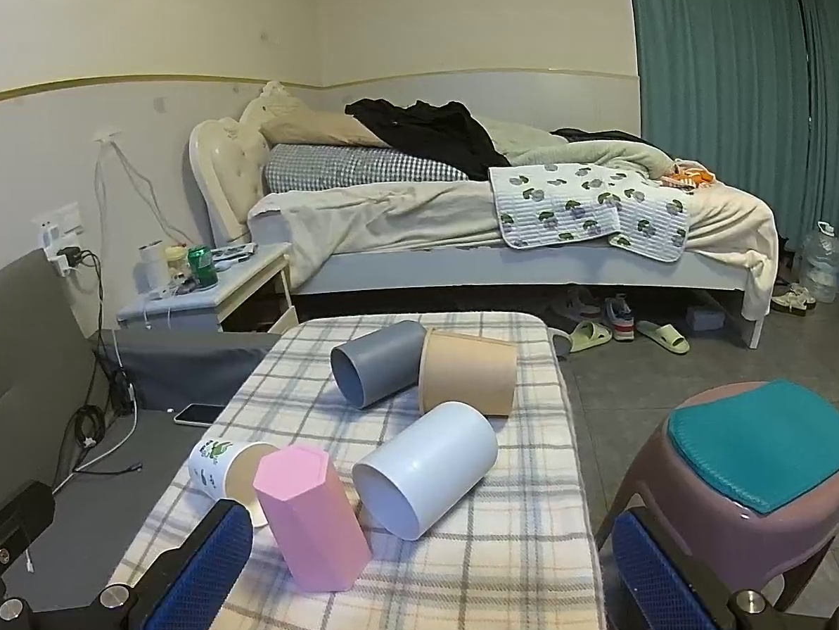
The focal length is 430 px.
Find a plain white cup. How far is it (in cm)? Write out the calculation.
Location: (428, 471)
Edge pixels: (399, 433), (452, 508)
Size in pixels = √((452 - 399)² + (508 - 433)²) = 92 px
Actual size ≈ 6.7 cm
Distance = focal length × actual size / size in pixels = 430 × 6.7 / 92 = 31.3 cm
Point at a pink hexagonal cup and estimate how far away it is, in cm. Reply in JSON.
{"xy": [312, 520], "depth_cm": 24.6}
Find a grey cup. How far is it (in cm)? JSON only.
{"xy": [379, 361], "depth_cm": 44.4}
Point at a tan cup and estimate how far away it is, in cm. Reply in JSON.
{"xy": [470, 372], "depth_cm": 39.5}
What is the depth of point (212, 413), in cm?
80.9
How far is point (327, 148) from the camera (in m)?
1.51
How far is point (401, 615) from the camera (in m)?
0.26
